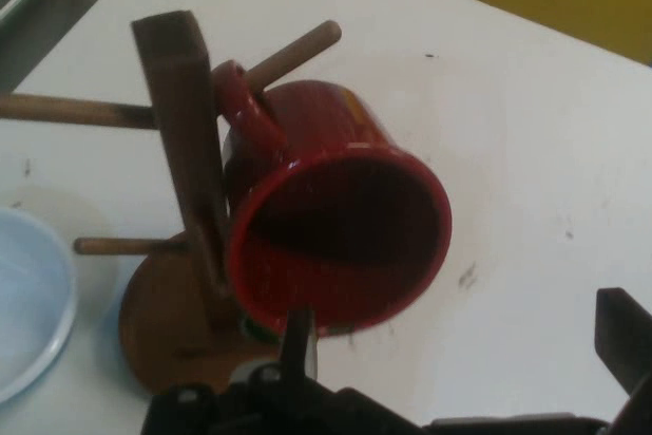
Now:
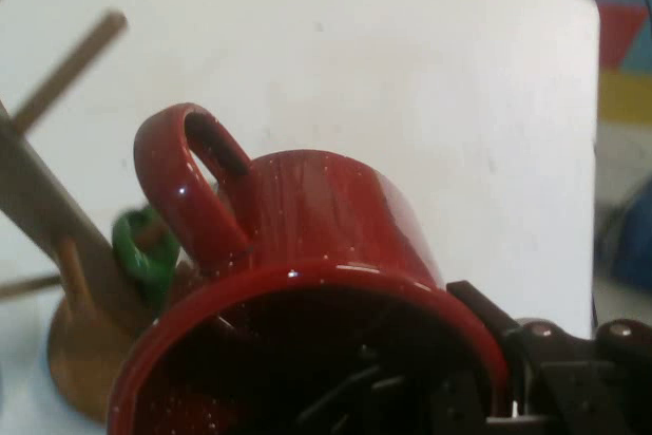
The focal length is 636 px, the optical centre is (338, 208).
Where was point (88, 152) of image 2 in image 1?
hidden
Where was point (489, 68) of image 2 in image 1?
[586, 141]
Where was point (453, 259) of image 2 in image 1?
[515, 316]
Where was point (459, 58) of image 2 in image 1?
[559, 125]
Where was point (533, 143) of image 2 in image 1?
[614, 224]
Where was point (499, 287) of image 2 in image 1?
[554, 355]
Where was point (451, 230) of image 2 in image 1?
[518, 288]
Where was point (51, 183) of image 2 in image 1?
[220, 162]
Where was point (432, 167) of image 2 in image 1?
[512, 223]
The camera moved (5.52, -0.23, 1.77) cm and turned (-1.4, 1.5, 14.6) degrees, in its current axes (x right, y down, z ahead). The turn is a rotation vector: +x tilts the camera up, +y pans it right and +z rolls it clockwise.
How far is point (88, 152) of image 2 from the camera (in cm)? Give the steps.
Match in image 1: hidden, so can't triangulate
Depth ≈ 56.4 cm
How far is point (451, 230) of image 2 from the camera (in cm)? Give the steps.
Match in image 1: (518, 288)
Lens distortion: small
Without the rotation = (518, 288) rotated by (1.4, -1.5, -14.6) degrees = (512, 227)
Shift in x = 512 − 451 = 61 px
Pixels from centre = 512 − 338 = 174 px
Depth = (focal length × move right − pixels from centre × move ahead) ÷ shift = (636 × 5.52 − 174 × 1.77) ÷ 61 = (3510.72 − 307.98) ÷ 61 = 3202.74 ÷ 61 = 52.5 cm
